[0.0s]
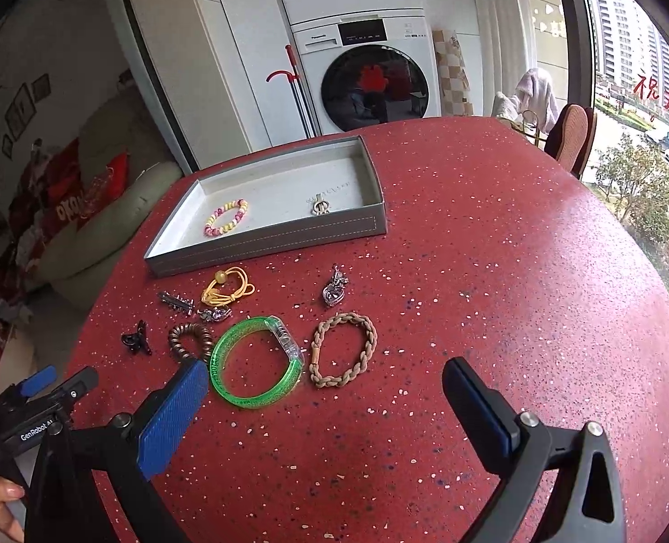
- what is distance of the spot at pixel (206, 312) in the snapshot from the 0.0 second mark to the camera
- Around 239 mm.
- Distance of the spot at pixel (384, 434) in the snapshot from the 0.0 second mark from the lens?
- Looks like 150 mm.
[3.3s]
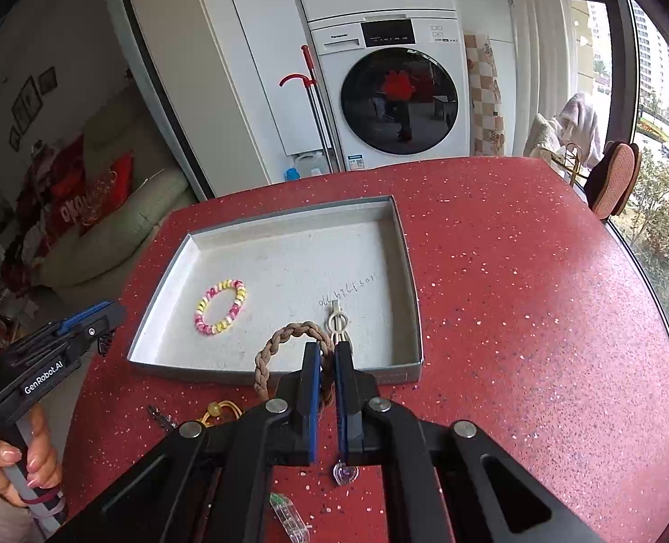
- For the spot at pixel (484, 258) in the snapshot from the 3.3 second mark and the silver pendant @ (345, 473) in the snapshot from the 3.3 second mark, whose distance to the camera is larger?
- It would be the spot at pixel (484, 258) in the snapshot from the 3.3 second mark.
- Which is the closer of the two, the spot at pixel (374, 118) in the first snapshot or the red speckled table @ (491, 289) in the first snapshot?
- The red speckled table @ (491, 289) in the first snapshot is nearer.
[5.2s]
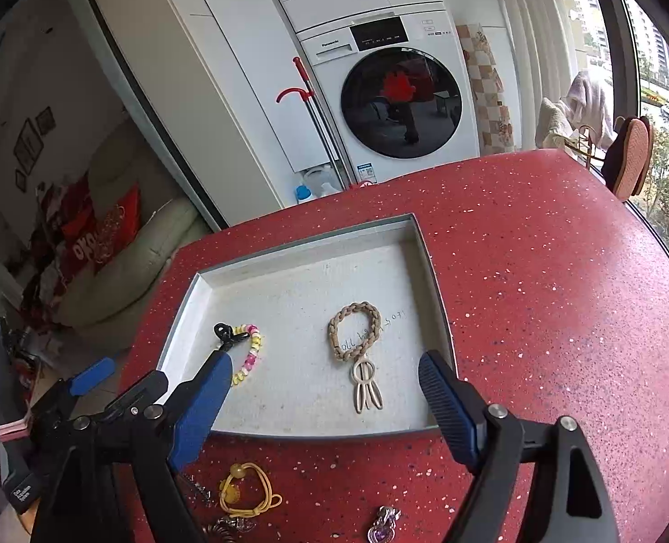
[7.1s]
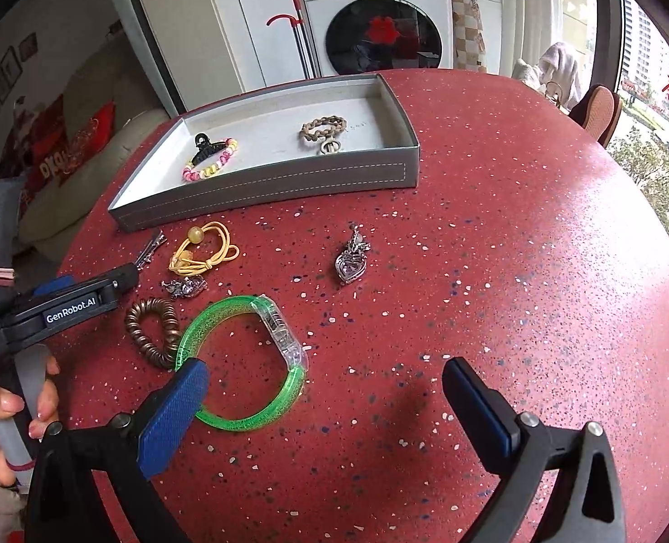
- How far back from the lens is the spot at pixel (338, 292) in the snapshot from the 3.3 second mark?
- It's 277 mm away.
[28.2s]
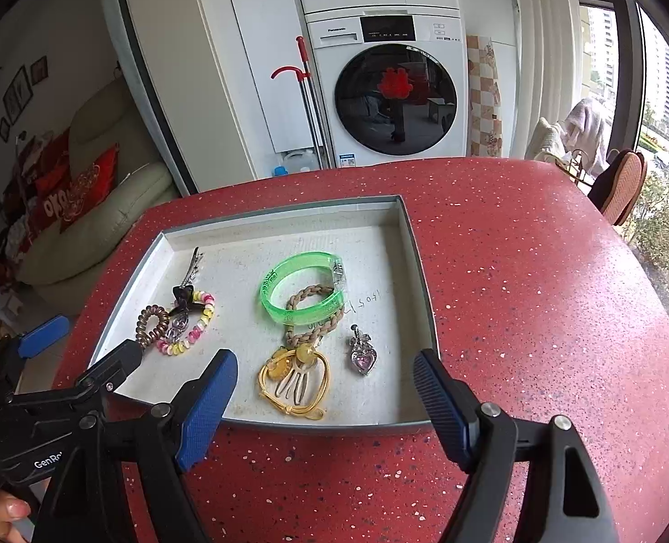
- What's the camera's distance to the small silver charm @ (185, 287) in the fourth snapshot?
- Close to 173 mm.
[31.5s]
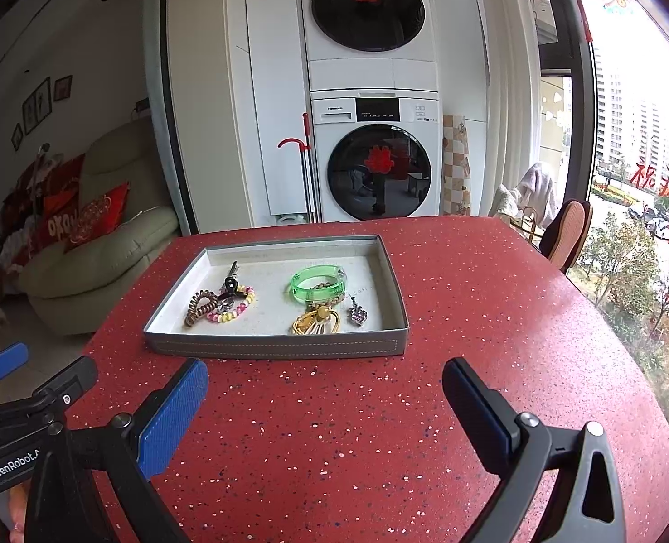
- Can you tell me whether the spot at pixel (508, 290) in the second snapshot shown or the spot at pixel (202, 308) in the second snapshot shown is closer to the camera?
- The spot at pixel (508, 290) in the second snapshot shown is nearer the lens.
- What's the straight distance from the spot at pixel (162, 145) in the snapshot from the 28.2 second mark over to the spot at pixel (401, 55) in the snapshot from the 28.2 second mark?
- That's roughly 974 mm.
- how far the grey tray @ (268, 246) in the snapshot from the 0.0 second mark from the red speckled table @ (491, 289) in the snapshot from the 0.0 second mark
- Somewhere around 218 mm.
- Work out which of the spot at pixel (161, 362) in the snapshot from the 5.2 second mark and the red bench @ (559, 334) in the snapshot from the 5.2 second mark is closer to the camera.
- The nearer one is the red bench @ (559, 334) in the snapshot from the 5.2 second mark.
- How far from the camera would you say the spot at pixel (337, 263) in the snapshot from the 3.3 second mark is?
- I'd estimate 306 mm.
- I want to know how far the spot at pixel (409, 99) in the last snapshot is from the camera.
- Roughly 1059 mm.
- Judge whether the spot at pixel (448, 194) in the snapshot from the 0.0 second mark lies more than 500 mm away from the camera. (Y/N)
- N
